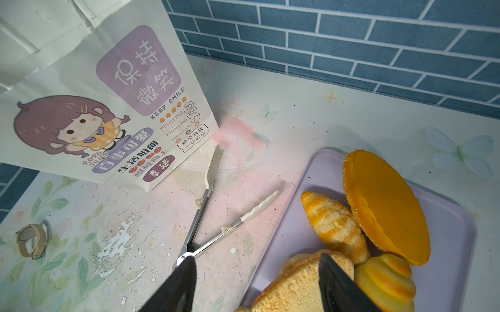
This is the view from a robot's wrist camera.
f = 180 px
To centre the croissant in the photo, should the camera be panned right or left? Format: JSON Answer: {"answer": "right"}
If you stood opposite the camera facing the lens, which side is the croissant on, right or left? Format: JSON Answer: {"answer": "left"}
